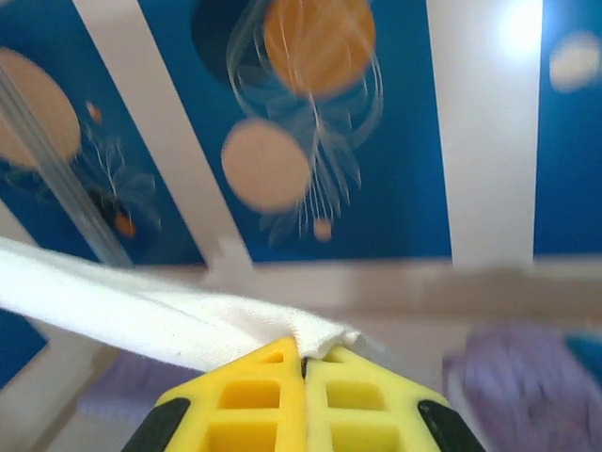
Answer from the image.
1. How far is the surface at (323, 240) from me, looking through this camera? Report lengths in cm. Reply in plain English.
In camera coordinates, the surface at (323, 240) has a depth of 72.4cm.
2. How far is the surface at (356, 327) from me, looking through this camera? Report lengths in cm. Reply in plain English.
In camera coordinates, the surface at (356, 327) has a depth of 76.4cm.
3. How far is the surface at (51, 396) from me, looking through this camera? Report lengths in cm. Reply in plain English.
In camera coordinates, the surface at (51, 396) has a depth of 80.4cm.
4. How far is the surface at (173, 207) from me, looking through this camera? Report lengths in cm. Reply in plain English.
In camera coordinates, the surface at (173, 207) has a depth of 80.6cm.
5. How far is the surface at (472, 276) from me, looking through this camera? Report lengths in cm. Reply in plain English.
In camera coordinates, the surface at (472, 276) has a depth of 66.0cm.
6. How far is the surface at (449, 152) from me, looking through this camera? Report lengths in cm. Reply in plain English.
In camera coordinates, the surface at (449, 152) has a depth of 54.9cm.
